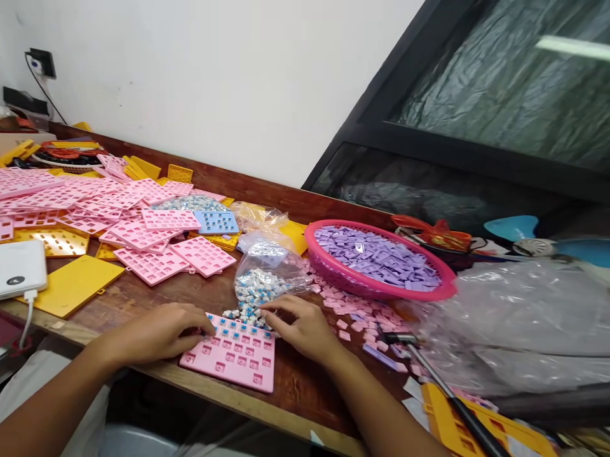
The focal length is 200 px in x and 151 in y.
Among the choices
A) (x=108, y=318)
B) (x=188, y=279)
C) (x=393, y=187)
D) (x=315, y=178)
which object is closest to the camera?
(x=108, y=318)

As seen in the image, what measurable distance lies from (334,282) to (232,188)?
0.544 metres

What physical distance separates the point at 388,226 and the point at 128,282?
872 mm

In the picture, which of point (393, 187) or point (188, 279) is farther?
point (393, 187)

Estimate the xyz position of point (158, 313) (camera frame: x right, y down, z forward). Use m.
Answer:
(-0.180, 0.147, 0.211)

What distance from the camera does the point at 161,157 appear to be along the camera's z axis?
64.4cm

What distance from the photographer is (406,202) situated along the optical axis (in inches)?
38.75

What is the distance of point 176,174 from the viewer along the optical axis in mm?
681

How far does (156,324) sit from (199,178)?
2.342ft

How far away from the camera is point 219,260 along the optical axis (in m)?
0.441

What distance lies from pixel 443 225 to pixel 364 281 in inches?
20.27

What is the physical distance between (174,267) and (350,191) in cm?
83.0

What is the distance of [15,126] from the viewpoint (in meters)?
0.392

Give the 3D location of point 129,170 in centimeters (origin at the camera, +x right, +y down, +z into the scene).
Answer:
(-57.9, -27.1, 53.0)

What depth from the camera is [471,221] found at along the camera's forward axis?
3.513 ft

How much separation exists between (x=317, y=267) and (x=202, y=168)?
0.607 m

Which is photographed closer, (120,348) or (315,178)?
(120,348)

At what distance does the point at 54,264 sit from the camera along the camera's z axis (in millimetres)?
235

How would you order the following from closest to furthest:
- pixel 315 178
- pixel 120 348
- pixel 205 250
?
pixel 120 348 → pixel 205 250 → pixel 315 178

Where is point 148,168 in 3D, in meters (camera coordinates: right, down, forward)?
(-0.606, -0.328, 0.650)

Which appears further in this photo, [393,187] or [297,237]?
[393,187]

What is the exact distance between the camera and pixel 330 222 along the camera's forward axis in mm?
725

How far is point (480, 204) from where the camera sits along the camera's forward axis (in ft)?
3.319
